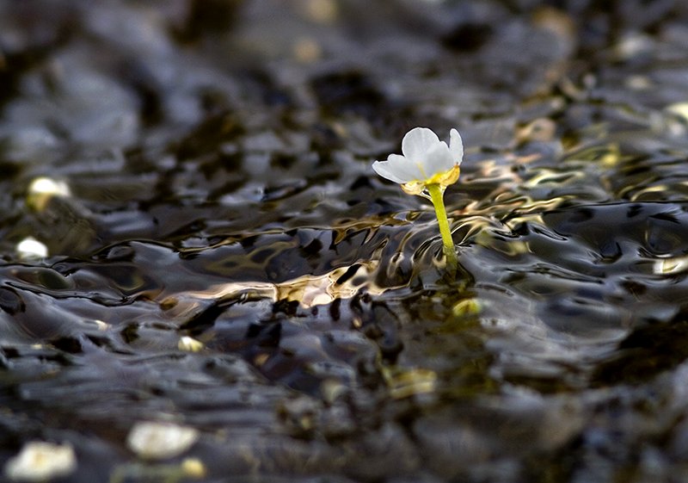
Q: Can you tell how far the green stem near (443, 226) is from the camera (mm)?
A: approximately 212 millimetres
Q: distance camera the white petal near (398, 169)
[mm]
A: approximately 205 millimetres
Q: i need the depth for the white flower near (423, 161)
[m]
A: approximately 0.203 metres
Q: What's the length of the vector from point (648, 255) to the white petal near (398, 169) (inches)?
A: approximately 1.9 inches
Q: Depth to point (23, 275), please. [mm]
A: approximately 233 millimetres
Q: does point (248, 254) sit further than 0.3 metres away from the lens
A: no
